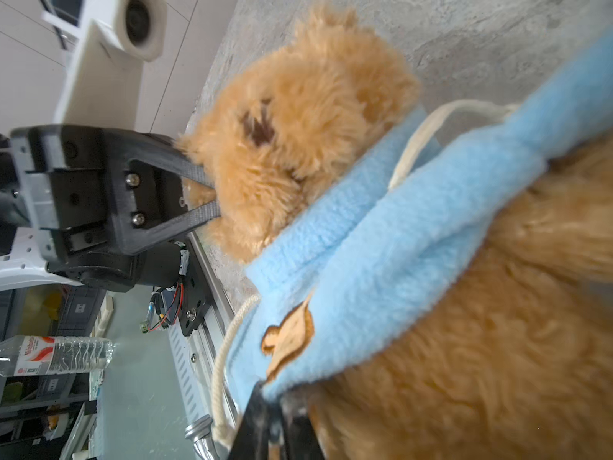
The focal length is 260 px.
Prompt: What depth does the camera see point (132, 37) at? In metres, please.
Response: 0.134 metres

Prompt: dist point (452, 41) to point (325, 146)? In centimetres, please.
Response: 16.3 centimetres

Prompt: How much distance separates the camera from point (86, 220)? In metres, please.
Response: 0.126 metres

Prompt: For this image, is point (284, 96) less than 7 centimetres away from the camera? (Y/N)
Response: N

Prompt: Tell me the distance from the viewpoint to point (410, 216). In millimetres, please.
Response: 70 millimetres

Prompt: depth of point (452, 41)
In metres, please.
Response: 0.195 metres

